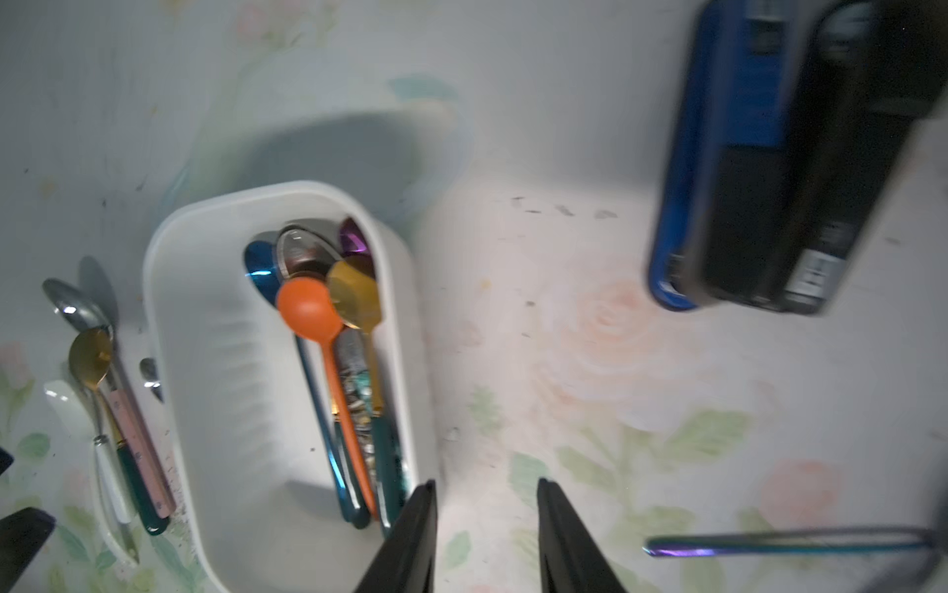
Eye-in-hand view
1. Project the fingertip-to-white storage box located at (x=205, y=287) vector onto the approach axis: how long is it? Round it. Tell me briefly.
Something like 15 cm.
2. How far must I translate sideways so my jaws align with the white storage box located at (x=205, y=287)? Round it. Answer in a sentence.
I'd say 19 cm to the left.
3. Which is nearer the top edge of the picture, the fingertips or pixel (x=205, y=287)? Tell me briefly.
Pixel (x=205, y=287) is nearer the top of the picture than the fingertips.
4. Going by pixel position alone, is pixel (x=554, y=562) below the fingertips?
Yes.
